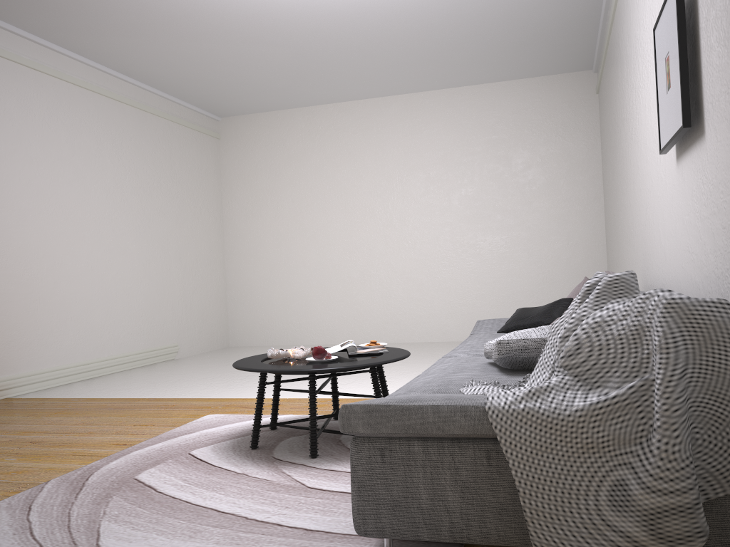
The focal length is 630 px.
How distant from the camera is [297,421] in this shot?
331cm

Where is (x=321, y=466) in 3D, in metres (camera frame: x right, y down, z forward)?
(-0.31, 0.87, 2.84)

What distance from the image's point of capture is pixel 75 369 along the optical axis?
6014 millimetres

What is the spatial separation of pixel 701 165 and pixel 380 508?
5.62ft

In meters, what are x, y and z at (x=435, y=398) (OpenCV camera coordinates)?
(0.13, 0.35, 1.76)

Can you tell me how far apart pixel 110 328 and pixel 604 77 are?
18.9 feet

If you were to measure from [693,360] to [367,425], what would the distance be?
2.83ft

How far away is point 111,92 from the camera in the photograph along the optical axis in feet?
22.0

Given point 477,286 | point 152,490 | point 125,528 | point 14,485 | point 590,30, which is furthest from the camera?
point 477,286

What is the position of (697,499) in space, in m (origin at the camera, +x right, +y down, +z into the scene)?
(0.72, 0.53, 1.47)

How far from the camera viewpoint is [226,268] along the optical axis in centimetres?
885

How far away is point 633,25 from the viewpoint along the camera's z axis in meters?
4.08

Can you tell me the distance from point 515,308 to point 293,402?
407 cm

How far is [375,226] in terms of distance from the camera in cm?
828

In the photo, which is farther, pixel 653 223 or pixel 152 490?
pixel 653 223

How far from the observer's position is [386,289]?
8.25 m

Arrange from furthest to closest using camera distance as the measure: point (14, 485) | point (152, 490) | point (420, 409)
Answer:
1. point (14, 485)
2. point (152, 490)
3. point (420, 409)

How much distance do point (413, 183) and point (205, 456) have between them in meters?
5.57

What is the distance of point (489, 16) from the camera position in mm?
5811

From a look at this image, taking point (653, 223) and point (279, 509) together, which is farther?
point (653, 223)

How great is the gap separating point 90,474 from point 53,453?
63cm

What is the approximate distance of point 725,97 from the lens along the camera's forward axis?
200 centimetres

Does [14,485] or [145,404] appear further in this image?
[145,404]
